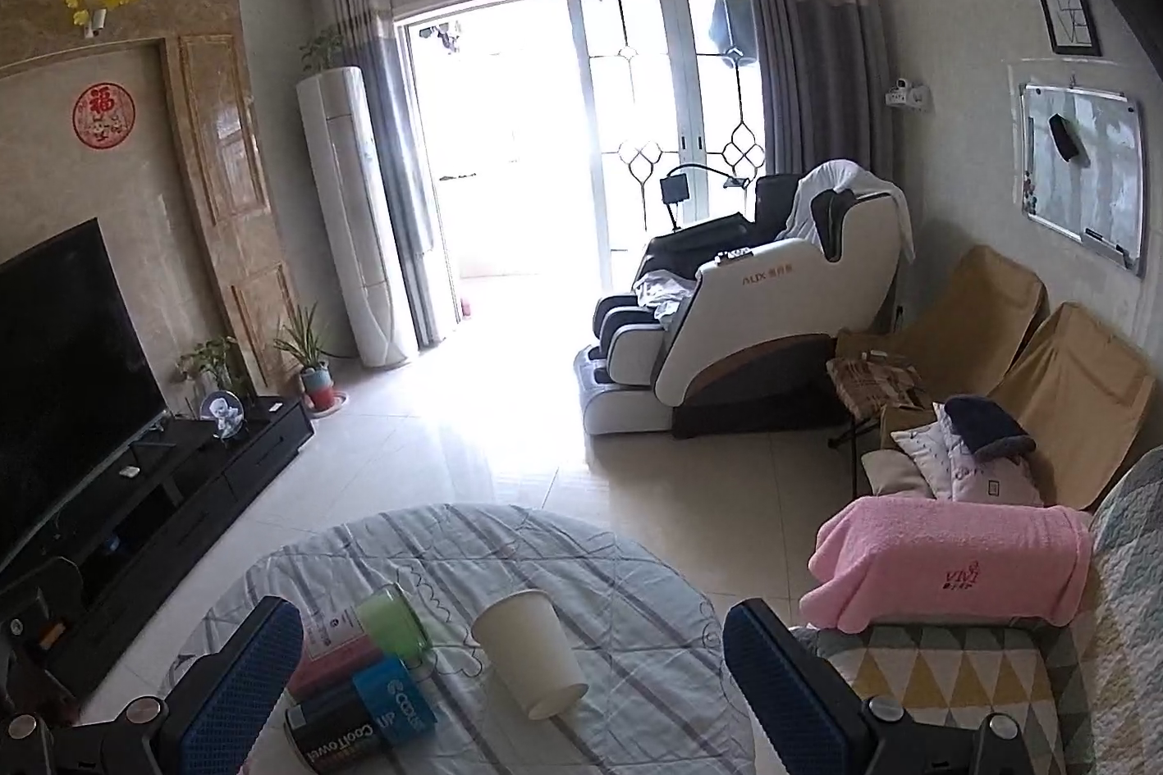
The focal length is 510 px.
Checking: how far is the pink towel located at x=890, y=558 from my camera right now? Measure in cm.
I'd say 59.5cm.
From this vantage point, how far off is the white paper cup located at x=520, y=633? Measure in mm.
Somewhere near 365mm.
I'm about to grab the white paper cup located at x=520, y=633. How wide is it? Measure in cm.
5.8cm, roughly.
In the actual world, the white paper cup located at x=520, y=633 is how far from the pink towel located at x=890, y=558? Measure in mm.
It comes to 611mm.
